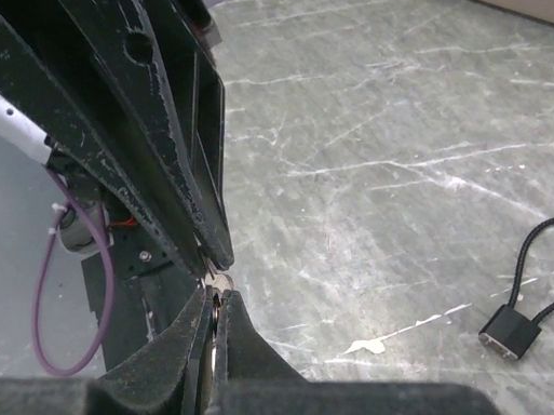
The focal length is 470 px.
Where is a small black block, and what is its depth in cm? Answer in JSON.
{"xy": [509, 333], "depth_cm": 37.0}
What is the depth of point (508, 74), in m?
0.481
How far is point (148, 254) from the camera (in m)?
0.503
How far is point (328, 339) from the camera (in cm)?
42.7
